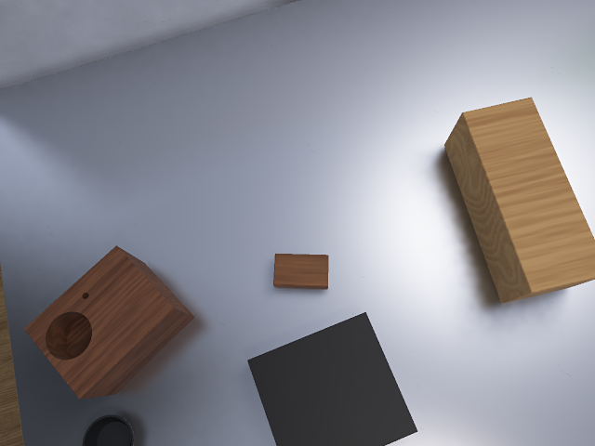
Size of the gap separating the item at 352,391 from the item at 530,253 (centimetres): 15
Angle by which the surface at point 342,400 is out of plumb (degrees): 90
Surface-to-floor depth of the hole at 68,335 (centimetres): 4
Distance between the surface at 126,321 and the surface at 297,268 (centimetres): 18
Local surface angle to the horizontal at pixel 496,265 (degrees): 90
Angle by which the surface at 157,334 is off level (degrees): 90
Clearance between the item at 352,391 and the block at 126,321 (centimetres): 8
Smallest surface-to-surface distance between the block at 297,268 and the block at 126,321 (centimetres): 10
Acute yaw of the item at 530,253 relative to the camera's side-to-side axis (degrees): 77
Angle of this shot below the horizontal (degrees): 72
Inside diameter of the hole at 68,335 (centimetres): 5
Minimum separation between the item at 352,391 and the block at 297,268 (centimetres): 4
